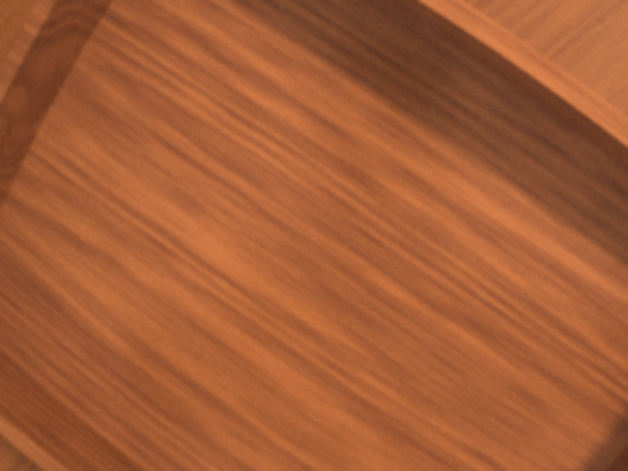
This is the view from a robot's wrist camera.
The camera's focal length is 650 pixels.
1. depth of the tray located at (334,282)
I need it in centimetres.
19.7
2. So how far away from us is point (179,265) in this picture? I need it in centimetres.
20.6
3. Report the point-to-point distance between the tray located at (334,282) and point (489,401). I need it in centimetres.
6.0
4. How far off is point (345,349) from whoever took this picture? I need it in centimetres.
19.8
